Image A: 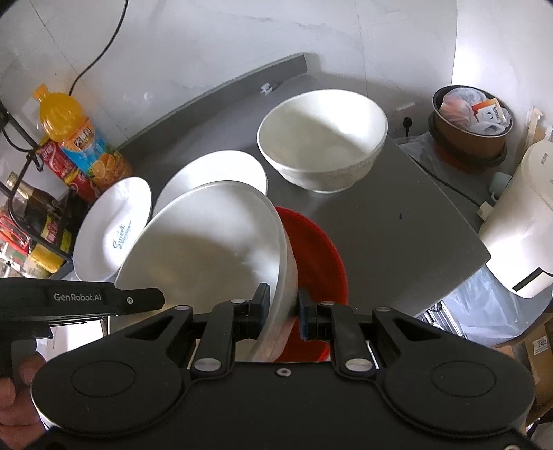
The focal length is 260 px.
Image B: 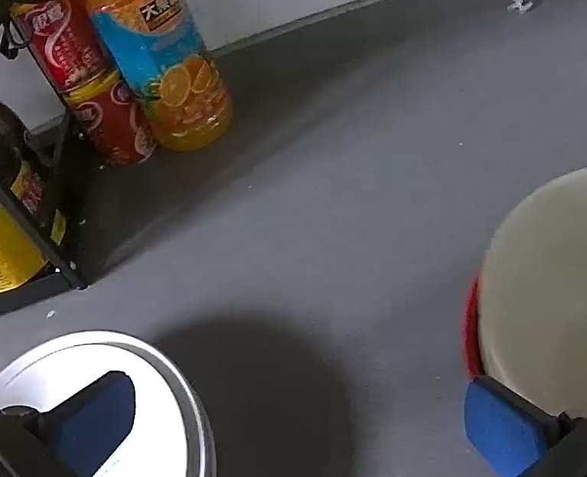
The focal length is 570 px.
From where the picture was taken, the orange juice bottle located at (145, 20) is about 44.3 centimetres away.
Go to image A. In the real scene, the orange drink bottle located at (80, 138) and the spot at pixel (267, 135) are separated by 35.5 centimetres, point to point.
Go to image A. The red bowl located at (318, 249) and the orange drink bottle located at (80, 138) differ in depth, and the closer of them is the red bowl.
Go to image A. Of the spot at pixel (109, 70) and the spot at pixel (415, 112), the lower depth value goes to the spot at pixel (109, 70).
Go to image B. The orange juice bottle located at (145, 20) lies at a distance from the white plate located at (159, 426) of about 32.2 centimetres.
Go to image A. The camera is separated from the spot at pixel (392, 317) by 8.0 centimetres.
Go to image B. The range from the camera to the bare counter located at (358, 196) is 44.7 centimetres.
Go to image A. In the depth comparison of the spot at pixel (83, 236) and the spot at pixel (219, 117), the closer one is the spot at pixel (83, 236).
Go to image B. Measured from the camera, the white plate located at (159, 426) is 34.0 centimetres away.
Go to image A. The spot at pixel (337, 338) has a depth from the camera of 7.0 centimetres.
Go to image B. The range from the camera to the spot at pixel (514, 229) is 25.0 centimetres.
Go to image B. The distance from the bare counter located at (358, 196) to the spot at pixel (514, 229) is 20.6 centimetres.
